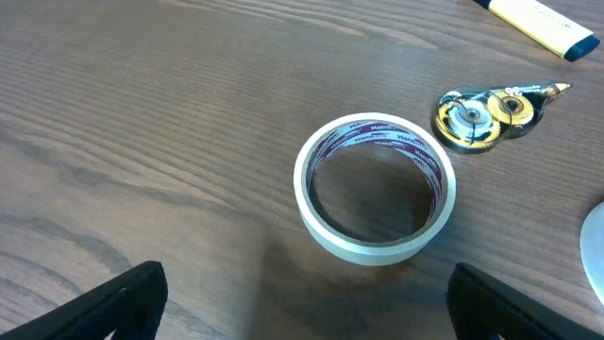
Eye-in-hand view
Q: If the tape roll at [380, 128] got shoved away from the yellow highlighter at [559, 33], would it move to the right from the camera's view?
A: No
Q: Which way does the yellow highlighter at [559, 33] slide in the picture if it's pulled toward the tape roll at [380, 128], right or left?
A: Left
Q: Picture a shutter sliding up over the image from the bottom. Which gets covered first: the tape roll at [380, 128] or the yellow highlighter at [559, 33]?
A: The tape roll
